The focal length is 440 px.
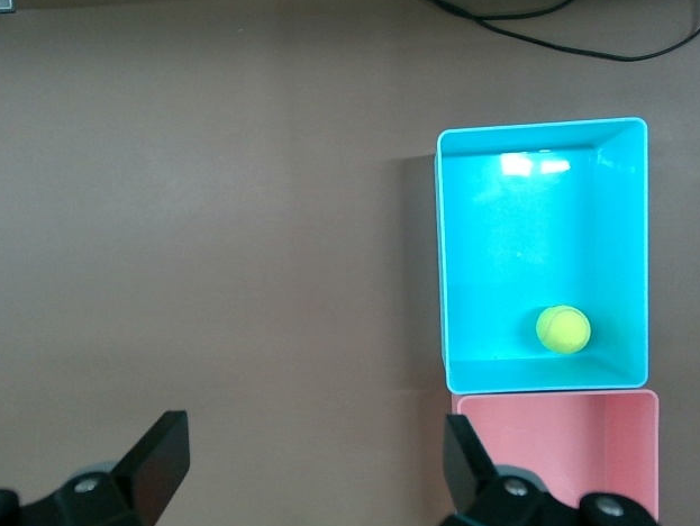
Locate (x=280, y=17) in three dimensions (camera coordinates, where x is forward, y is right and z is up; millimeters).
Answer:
(615, -99, 349)

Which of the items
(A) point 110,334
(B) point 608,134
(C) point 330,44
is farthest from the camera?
(A) point 110,334

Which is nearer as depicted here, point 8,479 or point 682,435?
point 682,435

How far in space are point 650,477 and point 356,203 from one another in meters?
0.522

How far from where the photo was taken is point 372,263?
63.0 centimetres

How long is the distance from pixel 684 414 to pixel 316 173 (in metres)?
0.632

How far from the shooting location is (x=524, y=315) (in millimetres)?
623

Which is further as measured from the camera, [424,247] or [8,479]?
[8,479]

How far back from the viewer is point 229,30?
62.0cm

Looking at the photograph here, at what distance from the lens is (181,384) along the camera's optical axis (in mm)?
659

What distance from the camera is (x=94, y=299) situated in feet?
2.158

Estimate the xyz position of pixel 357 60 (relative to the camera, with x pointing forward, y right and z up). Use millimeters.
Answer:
(613, 11, 286)

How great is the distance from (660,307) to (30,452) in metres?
0.978

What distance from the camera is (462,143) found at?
56.1 centimetres

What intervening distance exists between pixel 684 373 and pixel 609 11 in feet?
1.693

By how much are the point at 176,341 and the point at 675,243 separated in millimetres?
734

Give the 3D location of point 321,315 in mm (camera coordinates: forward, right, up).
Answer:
(640, -41, -77)

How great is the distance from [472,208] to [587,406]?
33.1 cm

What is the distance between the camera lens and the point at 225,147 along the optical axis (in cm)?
63.1

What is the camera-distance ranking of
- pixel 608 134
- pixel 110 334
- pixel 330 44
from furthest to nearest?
1. pixel 110 334
2. pixel 330 44
3. pixel 608 134

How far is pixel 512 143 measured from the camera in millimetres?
572

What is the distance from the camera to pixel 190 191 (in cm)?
63.8
